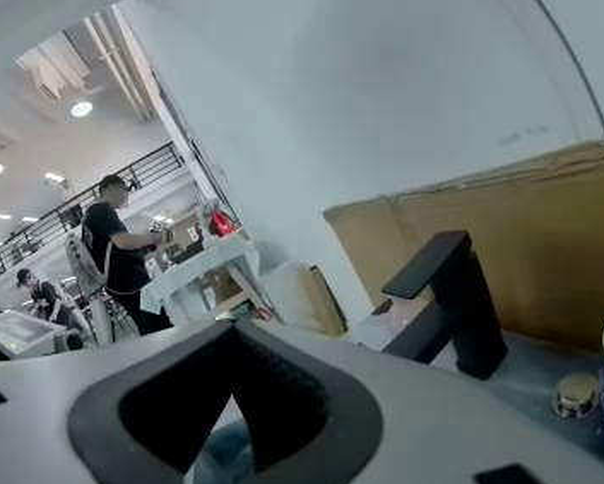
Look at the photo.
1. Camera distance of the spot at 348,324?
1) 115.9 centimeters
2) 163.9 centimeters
1
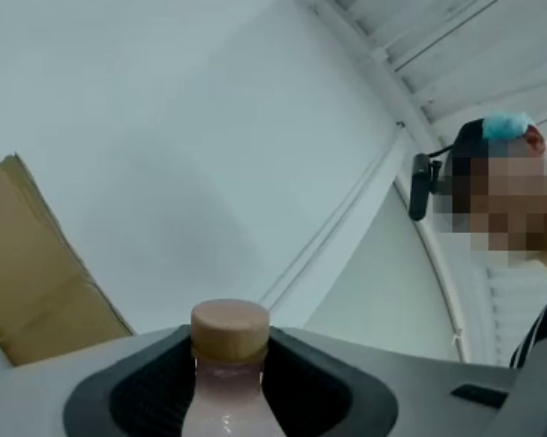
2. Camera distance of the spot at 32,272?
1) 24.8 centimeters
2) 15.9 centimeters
1
